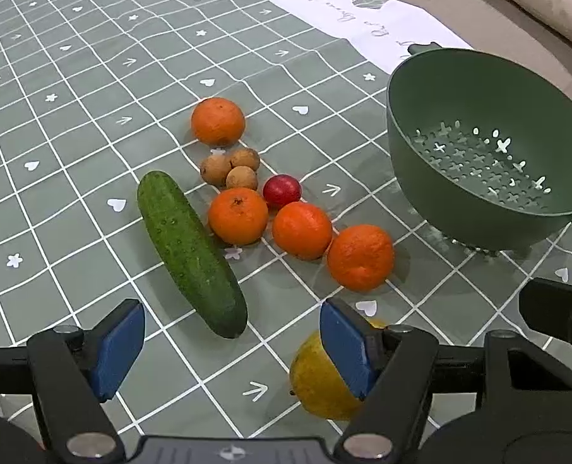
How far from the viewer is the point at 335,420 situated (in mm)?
259

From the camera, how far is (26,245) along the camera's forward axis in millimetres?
338

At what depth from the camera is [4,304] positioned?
305 mm

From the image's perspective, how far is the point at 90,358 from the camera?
3.57 inches

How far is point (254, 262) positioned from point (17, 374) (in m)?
0.262

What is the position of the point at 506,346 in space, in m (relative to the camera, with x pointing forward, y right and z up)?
(0.091, 0.047, -0.025)

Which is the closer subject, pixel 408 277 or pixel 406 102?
pixel 408 277

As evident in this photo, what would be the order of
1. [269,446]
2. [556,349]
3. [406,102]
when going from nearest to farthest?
[269,446] → [556,349] → [406,102]

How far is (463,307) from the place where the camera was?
1.073 ft

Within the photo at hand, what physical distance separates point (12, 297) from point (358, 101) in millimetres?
369

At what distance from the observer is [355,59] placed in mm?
507

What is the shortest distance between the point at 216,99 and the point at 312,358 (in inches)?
9.68

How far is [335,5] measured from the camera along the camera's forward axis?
589 mm

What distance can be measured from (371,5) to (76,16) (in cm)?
41.6

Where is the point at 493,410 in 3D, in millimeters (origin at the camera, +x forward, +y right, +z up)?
(70, 35, -30)

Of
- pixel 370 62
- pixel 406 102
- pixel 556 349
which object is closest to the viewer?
pixel 556 349

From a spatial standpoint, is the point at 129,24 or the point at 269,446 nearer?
the point at 269,446

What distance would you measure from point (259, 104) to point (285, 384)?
0.900 ft

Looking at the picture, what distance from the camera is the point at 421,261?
35.0 cm

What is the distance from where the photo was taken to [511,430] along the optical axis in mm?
64

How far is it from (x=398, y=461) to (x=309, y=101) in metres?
0.428

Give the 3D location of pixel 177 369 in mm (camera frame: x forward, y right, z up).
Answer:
(292, -68, -91)
